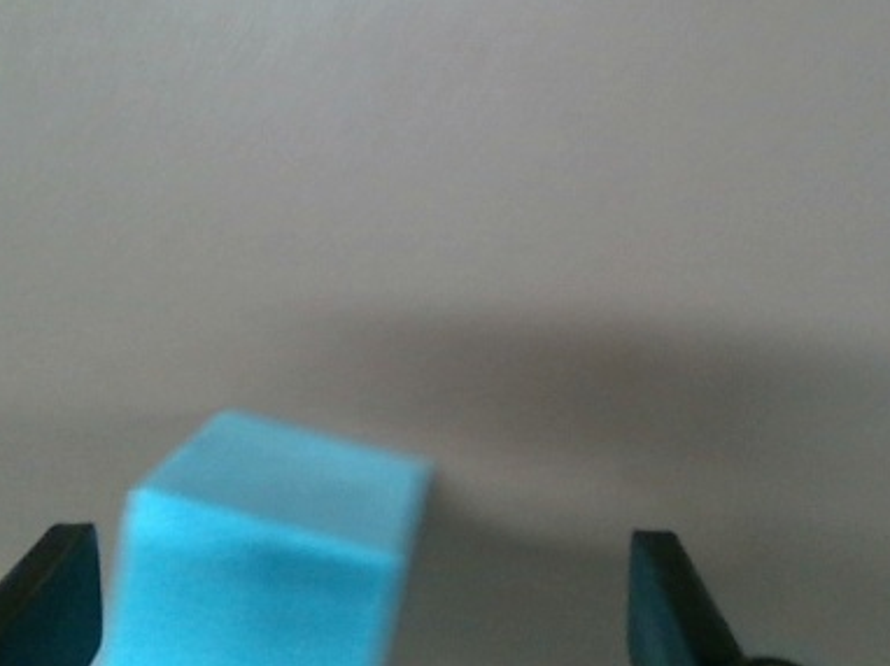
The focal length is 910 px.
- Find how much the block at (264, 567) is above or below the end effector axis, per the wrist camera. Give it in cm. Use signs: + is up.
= -1.9
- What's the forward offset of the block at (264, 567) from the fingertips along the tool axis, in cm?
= 3.0
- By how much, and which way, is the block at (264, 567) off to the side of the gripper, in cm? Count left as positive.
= 2.5
